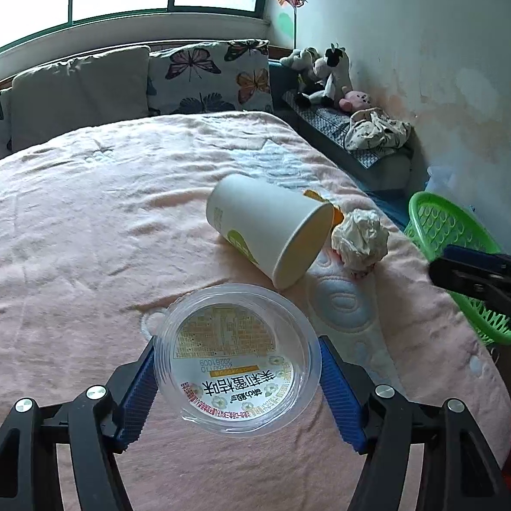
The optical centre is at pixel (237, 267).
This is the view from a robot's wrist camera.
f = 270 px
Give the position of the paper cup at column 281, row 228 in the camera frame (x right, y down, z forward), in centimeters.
(2.8, -2.8, 16.8)
